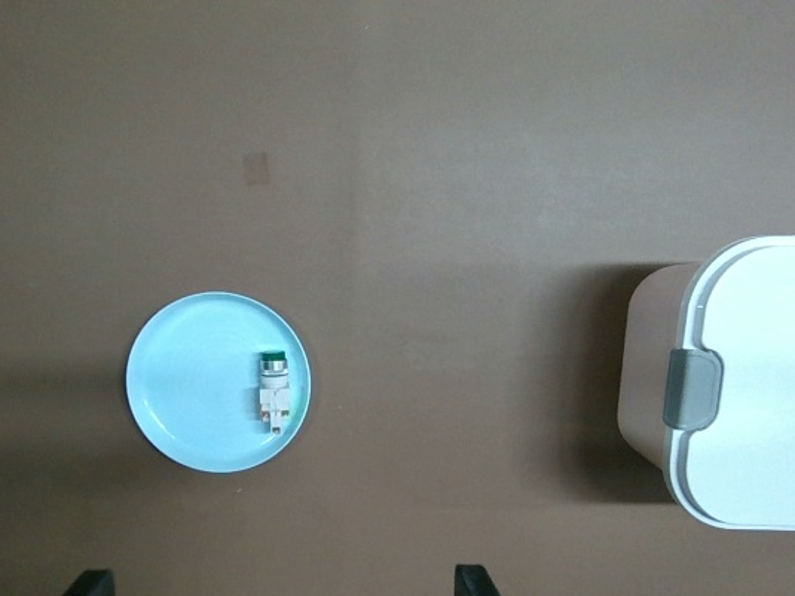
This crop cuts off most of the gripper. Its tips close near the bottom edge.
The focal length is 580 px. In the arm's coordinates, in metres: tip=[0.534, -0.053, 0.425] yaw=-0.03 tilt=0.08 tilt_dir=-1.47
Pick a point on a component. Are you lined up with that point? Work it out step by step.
Component: at (271, 391)
Where the gripper would land: (309, 351)
Error right in the picture ≈ -0.038 m
Error up in the picture ≈ -0.034 m
Picture right, in the arm's axes = (cos(yaw), sin(yaw)) = (cos(-0.03), sin(-0.03)) = (1.000, -0.030)
Picture up, in the arm's axes = (-sin(yaw), cos(yaw)) = (0.030, 1.000)
Move = error right × picture right + error up × picture up = -0.038 × (1.000, -0.030) + (-0.034) × (0.030, 1.000) = (-0.039, -0.033) m
New position = tip + move = (0.534, -0.053) + (-0.039, -0.033) = (0.495, -0.086) m
Distance to move = √((-0.039)² + (-0.033)²) = 0.051 m
Lined up (within 0.02 m)? 0.051 ≥ 0.02, so no
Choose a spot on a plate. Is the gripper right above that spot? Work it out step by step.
Plate: at (193, 388)
Where the gripper would land: (309, 351)
Error right in the picture ≈ -0.119 m
Error up in the picture ≈ -0.035 m
Picture right, in the arm's axes = (cos(yaw), sin(yaw)) = (cos(-0.03), sin(-0.03)) = (1.000, -0.030)
Picture up, in the arm's axes = (-sin(yaw), cos(yaw)) = (0.030, 1.000)
Move = error right × picture right + error up × picture up = -0.119 × (1.000, -0.030) + (-0.035) × (0.030, 1.000) = (-0.120, -0.031) m
New position = tip + move = (0.534, -0.053) + (-0.120, -0.031) = (0.414, -0.084) m
Distance to move = √((-0.120)² + (-0.031)²) = 0.124 m
Lined up (within 0.02 m)? 0.124 ≥ 0.02, so no
